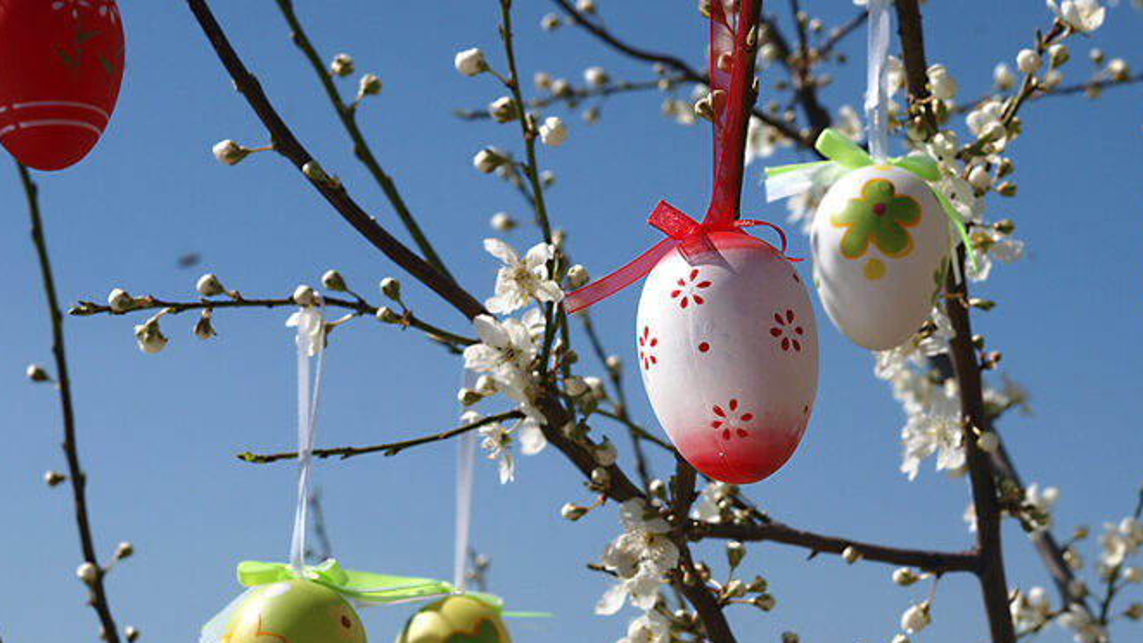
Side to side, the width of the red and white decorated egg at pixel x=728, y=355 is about 4 cm.
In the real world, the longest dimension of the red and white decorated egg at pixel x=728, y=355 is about 6 cm.
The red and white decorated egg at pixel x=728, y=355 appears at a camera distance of 48 cm.
